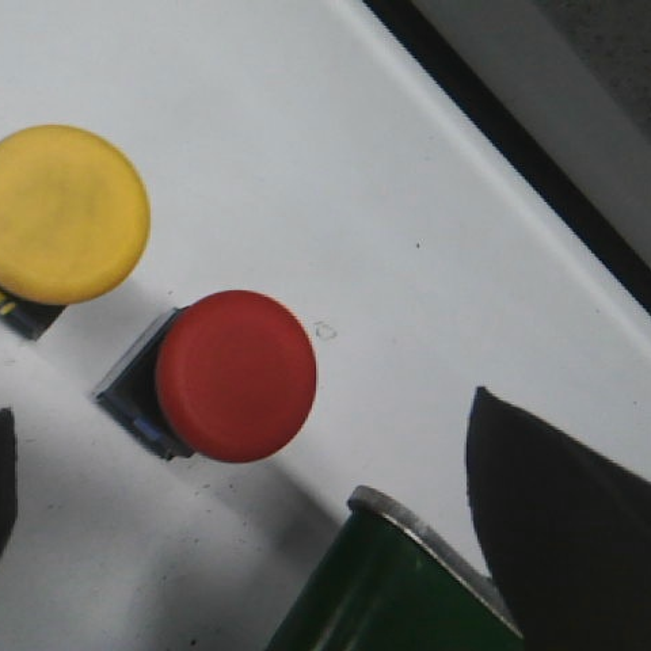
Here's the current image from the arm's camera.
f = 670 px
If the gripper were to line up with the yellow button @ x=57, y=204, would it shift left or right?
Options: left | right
left
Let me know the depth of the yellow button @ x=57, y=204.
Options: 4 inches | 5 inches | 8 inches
5 inches
